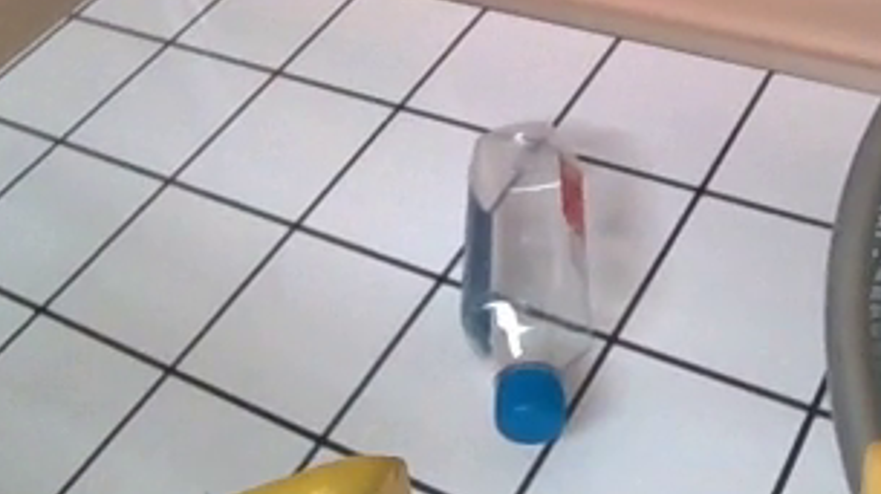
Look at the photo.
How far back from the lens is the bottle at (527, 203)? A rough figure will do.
56 cm
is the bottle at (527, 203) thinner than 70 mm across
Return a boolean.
true
